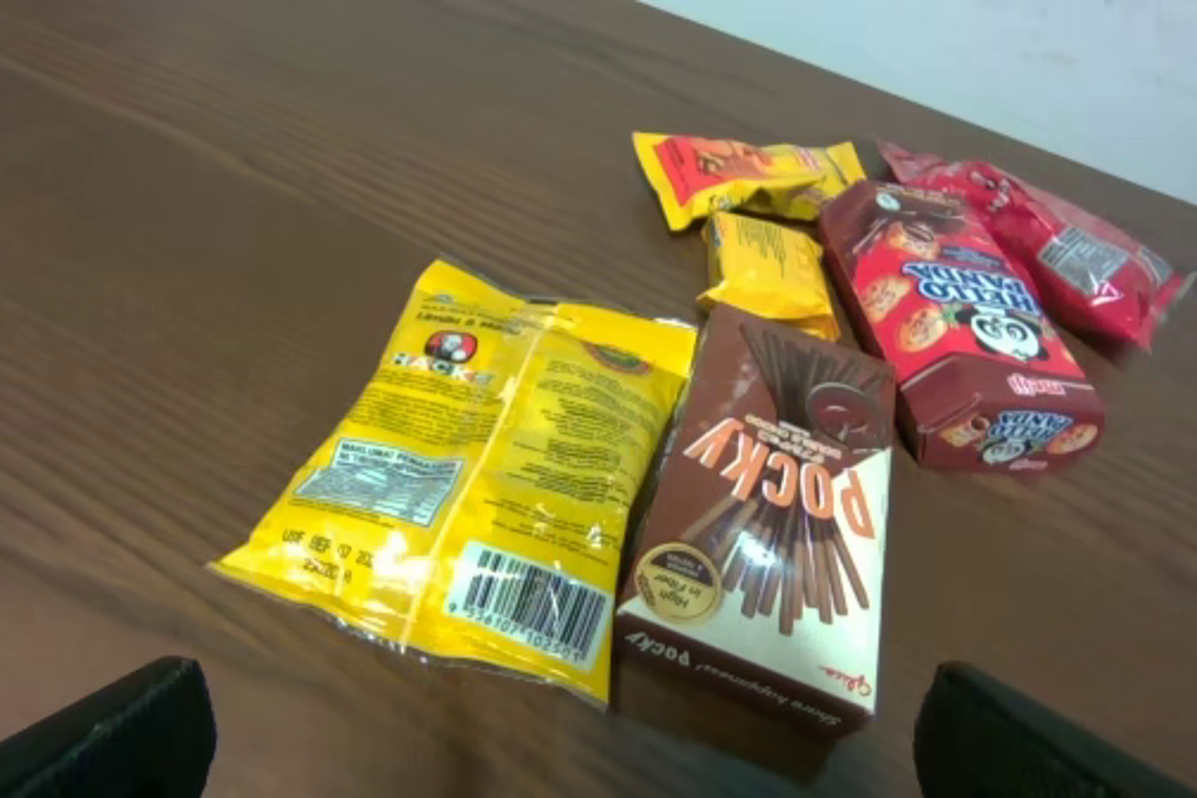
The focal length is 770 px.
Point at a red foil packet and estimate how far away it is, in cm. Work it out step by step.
Location: (1110, 286)
Endpoints: (881, 150), (1161, 319)
Apparent size = √((1161 − 881)² + (319 − 150)²) = 327 px
Actual size ≈ 15.6 cm
Depth = focal length × actual size ÷ apparent size = 770 × 15.6 ÷ 327 = 36.7 cm
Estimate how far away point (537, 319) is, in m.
0.294
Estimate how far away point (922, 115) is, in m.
0.526
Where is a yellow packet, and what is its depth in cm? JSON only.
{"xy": [440, 533], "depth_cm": 21.5}
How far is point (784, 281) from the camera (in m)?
0.327
